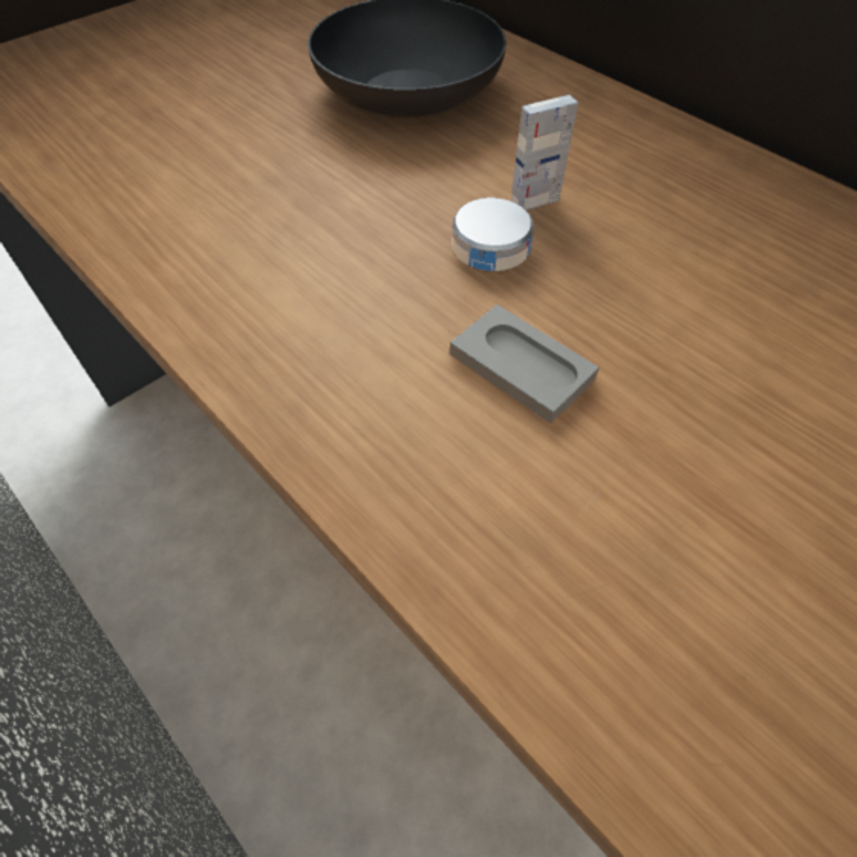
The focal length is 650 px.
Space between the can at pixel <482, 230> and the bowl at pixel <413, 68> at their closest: 17.3 cm
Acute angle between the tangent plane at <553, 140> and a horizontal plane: 90 deg
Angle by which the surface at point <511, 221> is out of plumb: 90 deg
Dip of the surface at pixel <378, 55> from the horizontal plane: 30 deg
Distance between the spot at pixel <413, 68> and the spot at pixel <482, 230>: 41.4 cm
